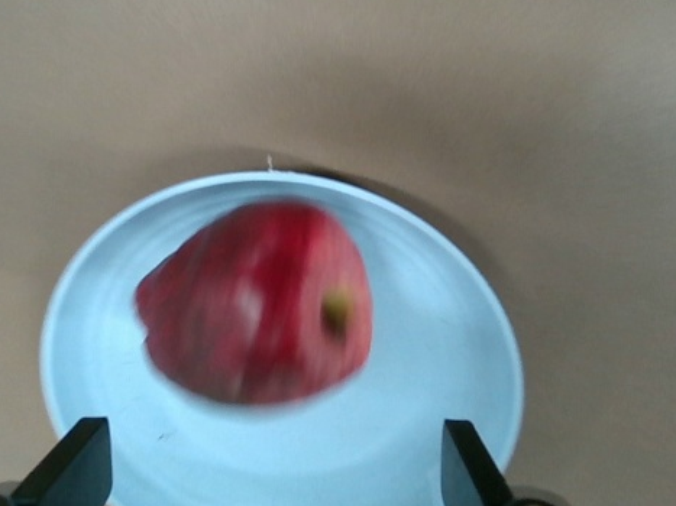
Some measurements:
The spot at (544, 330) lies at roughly 24.4 centimeters from the camera.
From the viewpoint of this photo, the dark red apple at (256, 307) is 15.6 centimeters away.
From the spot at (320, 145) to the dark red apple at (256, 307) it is 8.4 centimeters.
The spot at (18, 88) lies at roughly 21.2 centimeters from the camera.
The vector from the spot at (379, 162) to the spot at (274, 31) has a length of 6.3 centimeters.
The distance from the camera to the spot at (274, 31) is 20.1 centimeters.
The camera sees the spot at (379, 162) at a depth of 21.8 centimeters.
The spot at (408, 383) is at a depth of 25.0 centimeters.
